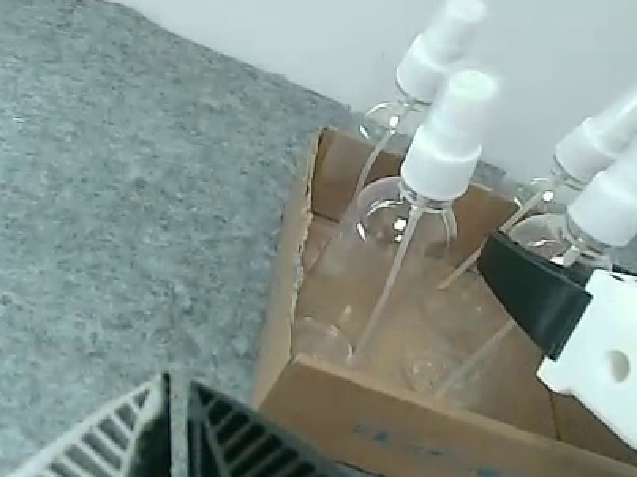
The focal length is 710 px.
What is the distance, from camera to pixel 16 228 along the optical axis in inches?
12.51

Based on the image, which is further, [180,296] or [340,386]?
[180,296]

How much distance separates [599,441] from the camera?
12.40 inches

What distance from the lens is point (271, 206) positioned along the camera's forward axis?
0.396 metres

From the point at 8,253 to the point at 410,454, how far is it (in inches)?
7.57

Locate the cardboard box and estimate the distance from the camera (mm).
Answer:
(443, 446), 275 mm

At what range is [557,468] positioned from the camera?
0.278 meters

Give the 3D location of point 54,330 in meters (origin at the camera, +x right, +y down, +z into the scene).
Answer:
(-0.110, 0.039, 0.289)

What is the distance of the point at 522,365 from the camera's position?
0.363 m

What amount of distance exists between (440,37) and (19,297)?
20.1 cm

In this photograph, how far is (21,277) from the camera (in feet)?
0.986

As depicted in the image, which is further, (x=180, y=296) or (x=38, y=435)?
(x=180, y=296)

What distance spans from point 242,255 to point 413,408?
13.6 centimetres

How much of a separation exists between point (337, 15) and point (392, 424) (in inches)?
13.43

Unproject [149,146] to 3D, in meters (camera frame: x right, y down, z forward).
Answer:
(-0.093, -0.051, 0.390)

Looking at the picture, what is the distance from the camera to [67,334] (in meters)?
0.290

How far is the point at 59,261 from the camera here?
1.029 feet
